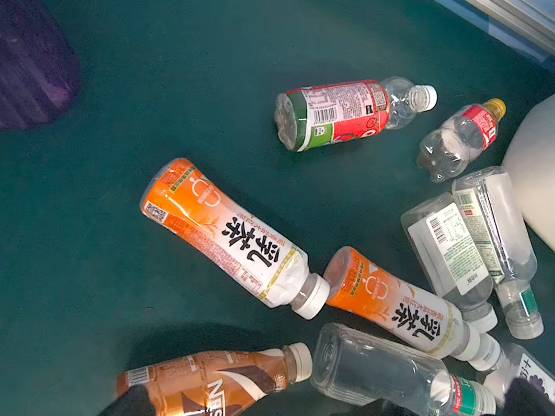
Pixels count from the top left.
With one ping from a sonar on the camera, would it pick up the echo off the white-green label at (470, 210) after the one off the orange-label bottle at (202, 387)?
(A) no
(B) yes
B
The arm sets a ruler down so it separates the white-green label at (470, 210) from the orange-label bottle at (202, 387). Which side of the ruler is the orange-label bottle at (202, 387) on in the image, left or right?
(A) left
(B) right
A
If the orange-label bottle at (202, 387) were pushed straight away from the white-green label at (470, 210), which way would it move from the camera's view, right or left?
(A) right
(B) left
B
If you ran a tape measure from the lens to each object, which of the orange-label bottle at (202, 387) or the white-green label at (470, 210) would give the larger reading?
(A) the orange-label bottle
(B) the white-green label
B
